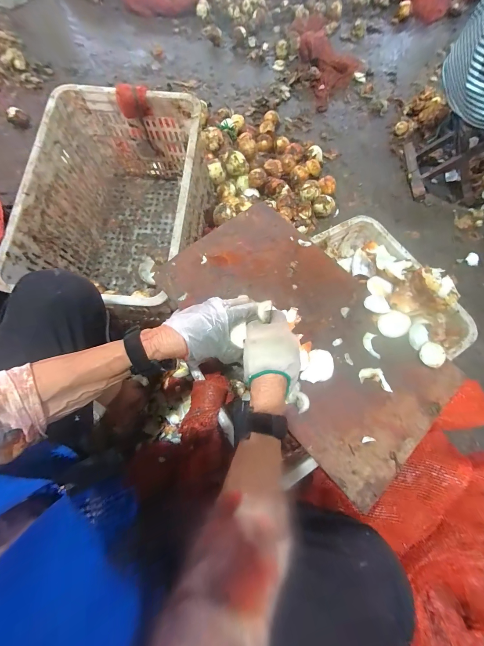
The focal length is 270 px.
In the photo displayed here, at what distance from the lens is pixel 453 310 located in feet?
1.721

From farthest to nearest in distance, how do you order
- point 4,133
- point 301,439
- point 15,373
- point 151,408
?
point 4,133 → point 151,408 → point 301,439 → point 15,373

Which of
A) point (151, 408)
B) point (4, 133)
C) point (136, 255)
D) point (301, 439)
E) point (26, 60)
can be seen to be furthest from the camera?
point (26, 60)

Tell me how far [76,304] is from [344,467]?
45.6 centimetres

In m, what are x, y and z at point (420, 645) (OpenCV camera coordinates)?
(0.279, 0.502, 0.398)

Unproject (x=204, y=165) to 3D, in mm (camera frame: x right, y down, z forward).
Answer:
(-107, -454, 778)

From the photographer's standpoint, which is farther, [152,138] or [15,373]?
[152,138]

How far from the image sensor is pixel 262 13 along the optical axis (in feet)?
4.672

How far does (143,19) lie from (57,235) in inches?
60.75

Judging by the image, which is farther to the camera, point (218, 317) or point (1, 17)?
point (1, 17)

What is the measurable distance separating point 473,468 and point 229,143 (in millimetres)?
1194

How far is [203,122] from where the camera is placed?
1134 mm

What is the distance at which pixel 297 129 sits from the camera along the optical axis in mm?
1155

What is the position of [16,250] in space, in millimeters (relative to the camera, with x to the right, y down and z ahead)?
(-477, -153, 586)

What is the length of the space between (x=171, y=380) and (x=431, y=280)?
612mm

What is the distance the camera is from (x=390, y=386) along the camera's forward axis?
1.462ft

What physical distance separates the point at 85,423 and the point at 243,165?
896 mm

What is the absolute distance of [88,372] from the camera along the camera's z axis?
0.313 metres

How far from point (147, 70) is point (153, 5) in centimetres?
46.4

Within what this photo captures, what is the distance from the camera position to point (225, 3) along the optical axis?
147.5 cm

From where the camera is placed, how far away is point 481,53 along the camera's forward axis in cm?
89.3

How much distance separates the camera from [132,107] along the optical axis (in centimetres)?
68.8
